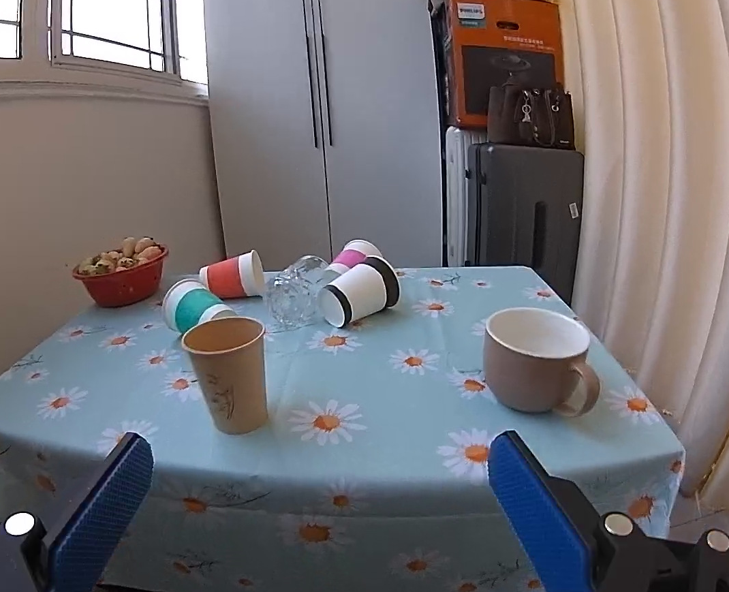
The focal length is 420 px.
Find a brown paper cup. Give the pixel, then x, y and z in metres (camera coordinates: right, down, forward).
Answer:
[229, 376], at (-0.107, 0.063, 0.315)

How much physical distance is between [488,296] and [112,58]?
4.520ft

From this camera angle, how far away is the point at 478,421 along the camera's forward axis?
0.350m

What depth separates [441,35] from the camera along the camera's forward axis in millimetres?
1504

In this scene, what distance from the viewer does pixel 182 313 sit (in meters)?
0.480

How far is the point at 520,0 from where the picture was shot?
1205 mm

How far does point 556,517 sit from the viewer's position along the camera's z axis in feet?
0.234

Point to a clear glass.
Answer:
(297, 291)

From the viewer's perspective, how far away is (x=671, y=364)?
0.862 m

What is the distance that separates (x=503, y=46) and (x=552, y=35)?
0.720ft

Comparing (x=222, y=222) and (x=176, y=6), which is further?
(x=222, y=222)

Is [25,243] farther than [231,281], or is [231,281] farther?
[25,243]

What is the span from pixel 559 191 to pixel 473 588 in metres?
1.254

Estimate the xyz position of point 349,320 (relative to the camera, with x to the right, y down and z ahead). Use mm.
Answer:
(-18, 31, 527)

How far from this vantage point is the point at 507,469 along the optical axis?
3.88 inches

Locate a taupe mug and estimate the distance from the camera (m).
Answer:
(537, 359), 0.317 m

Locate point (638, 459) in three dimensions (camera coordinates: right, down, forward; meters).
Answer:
(0.239, 0.132, 0.280)

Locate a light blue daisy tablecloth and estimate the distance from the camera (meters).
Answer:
(391, 409), 0.374 meters

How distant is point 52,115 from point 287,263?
129.7cm

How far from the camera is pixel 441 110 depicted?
1.672m

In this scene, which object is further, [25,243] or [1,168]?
[25,243]
